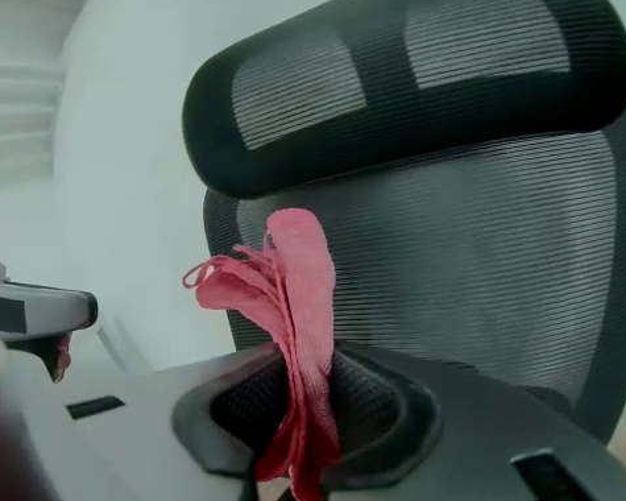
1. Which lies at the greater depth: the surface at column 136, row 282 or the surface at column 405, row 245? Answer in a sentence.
Of the pair the surface at column 136, row 282 and the surface at column 405, row 245, the one farther out is the surface at column 136, row 282.
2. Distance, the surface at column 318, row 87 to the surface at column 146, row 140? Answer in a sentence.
The distance from the surface at column 318, row 87 to the surface at column 146, row 140 is 46.3 centimetres.
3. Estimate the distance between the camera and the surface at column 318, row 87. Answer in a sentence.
Looking through the camera, the surface at column 318, row 87 is about 12.7 centimetres away.
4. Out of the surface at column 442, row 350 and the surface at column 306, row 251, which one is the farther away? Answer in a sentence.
Of the surface at column 442, row 350 and the surface at column 306, row 251, the one farther from the camera is the surface at column 442, row 350.
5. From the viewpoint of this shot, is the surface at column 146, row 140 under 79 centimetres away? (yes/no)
Yes.
